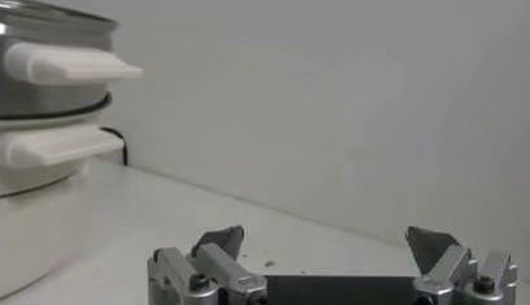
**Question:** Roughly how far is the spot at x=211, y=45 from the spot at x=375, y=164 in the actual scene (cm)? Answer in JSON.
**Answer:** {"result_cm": 28.7}

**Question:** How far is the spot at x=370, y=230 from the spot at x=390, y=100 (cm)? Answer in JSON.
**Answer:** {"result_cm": 18.1}

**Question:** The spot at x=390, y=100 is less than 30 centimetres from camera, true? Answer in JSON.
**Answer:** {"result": false}

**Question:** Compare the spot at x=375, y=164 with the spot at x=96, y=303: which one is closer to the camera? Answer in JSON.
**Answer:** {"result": "spot at x=96, y=303"}

